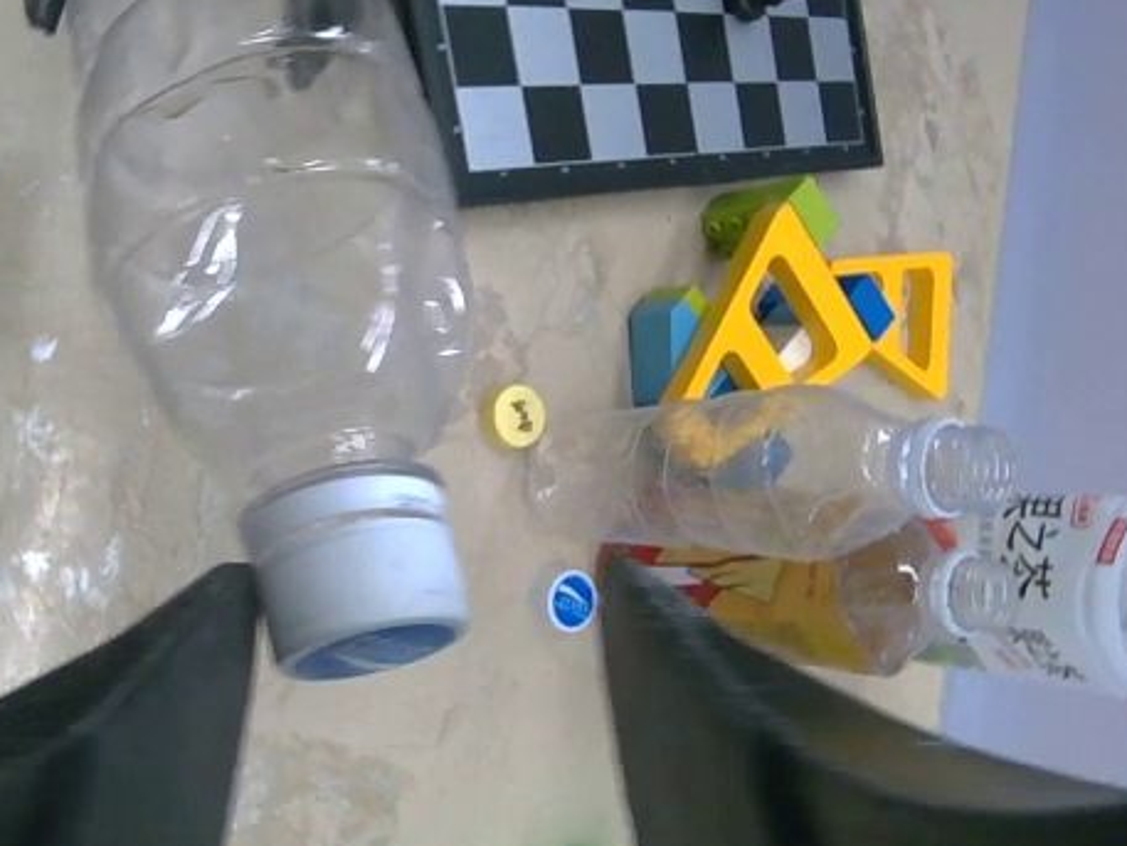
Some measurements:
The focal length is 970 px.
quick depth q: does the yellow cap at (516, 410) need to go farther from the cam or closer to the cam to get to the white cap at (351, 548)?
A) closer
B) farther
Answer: A
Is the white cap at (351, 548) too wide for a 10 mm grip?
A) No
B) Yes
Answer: B
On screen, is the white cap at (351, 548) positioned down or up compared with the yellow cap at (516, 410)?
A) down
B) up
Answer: A
